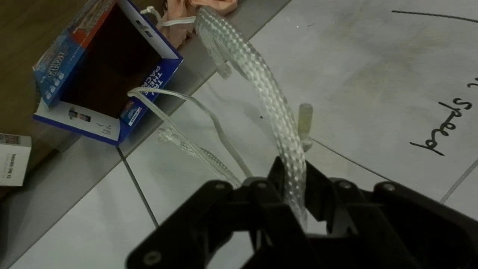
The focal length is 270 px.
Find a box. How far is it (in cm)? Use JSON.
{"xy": [110, 55], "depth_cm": 67.6}
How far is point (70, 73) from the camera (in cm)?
47.8
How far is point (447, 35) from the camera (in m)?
0.402
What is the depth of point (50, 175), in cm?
71.7
